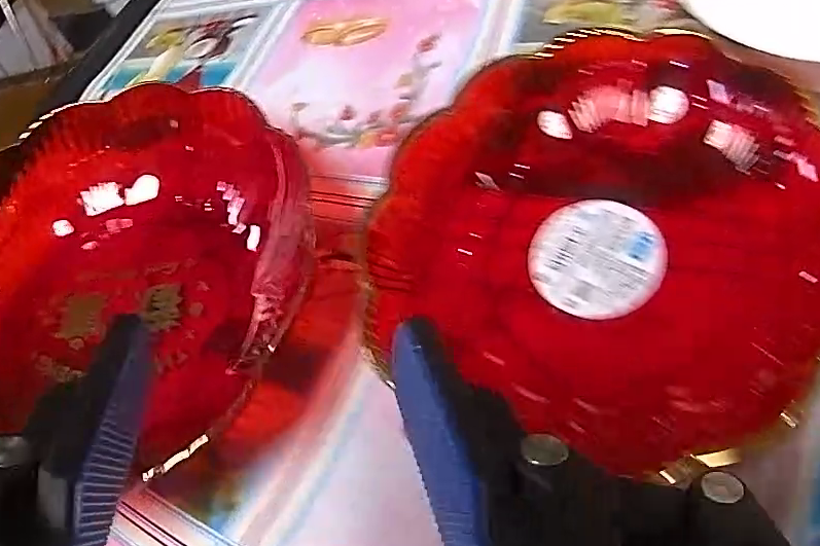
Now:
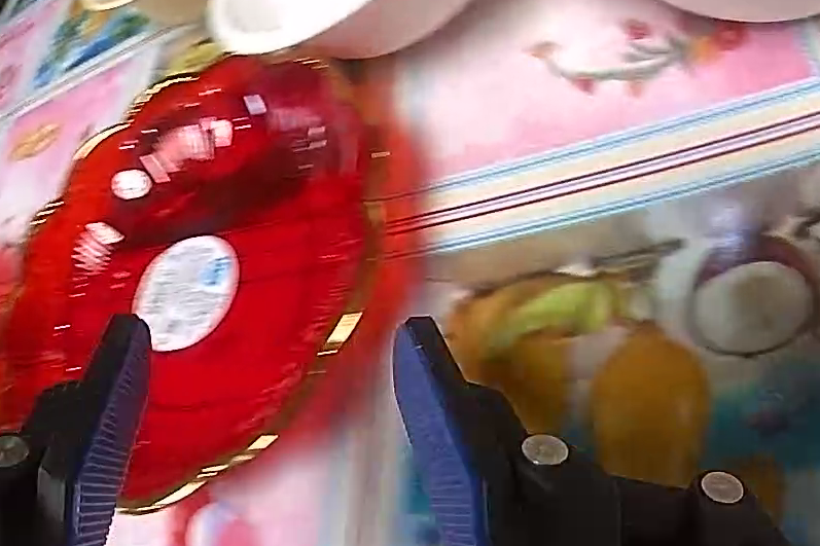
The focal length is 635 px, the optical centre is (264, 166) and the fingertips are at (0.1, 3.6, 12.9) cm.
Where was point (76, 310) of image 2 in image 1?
[460, 231]
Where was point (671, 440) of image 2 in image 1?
out of view
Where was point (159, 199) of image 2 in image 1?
[572, 149]
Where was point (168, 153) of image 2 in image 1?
[595, 105]
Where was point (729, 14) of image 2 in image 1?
out of view
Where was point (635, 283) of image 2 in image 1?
out of view
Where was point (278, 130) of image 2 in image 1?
[740, 127]
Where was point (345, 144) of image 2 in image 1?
out of view
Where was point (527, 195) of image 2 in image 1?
out of view
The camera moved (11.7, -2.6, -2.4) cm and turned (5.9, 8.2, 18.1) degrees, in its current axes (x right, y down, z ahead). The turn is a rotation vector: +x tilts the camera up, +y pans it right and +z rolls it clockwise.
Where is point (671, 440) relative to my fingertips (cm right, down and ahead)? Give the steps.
In image 1: out of view, so can't triangulate
Depth by eye ~ 10.6 cm
Right of the camera ~ 8.7 cm
Down from the camera ~ 5.9 cm
Offset = (right, down, depth) - fingertips = (8.7, 5.9, 10.6) - (0.1, 3.6, 12.9) = (8.6, 2.3, -2.3) cm
Would closing now pinch that exact spot? no
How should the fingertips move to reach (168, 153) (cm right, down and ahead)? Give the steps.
In image 1: (595, 105)
Lens distortion: too large to triangulate
Depth by eye ~ 23.7 cm
Right of the camera = (x - centre x) * depth / focal length = (168 - 264) * 23.7 / 635 = -3.6 cm
Down from the camera = (y - centre y) * depth / focal length = (153 - 166) * 23.7 / 635 = -0.5 cm
Offset = (right, down, depth) - fingertips = (-3.6, -0.5, 23.7) - (0.1, 3.6, 12.9) = (-3.7, -4.1, 10.8) cm
Would closing now pinch that exact spot? no
